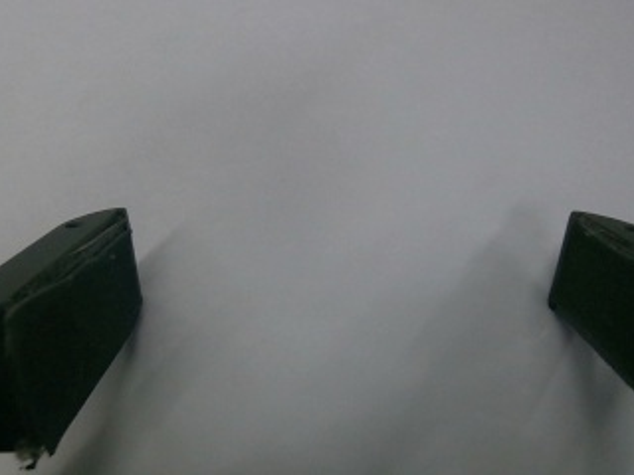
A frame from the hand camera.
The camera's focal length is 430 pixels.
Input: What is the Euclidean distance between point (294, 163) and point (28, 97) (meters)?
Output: 0.092 m
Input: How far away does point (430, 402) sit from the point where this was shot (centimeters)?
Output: 11.9 cm
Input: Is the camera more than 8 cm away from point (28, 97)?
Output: yep
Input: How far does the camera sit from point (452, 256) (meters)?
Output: 0.130 m
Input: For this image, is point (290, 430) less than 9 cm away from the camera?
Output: nope
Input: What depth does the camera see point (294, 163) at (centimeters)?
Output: 13.7 cm
